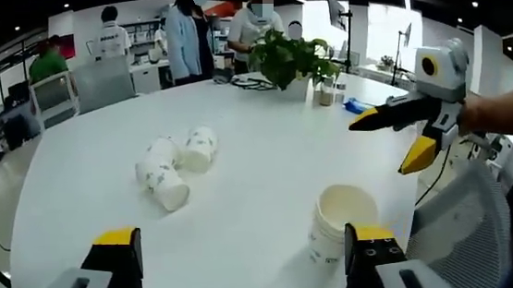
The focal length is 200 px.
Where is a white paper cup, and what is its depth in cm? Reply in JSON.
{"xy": [198, 155], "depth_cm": 37.6}
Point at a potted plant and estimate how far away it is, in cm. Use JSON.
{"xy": [287, 61], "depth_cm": 68.8}
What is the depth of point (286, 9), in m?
5.50
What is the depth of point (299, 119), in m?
0.63
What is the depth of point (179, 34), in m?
1.29
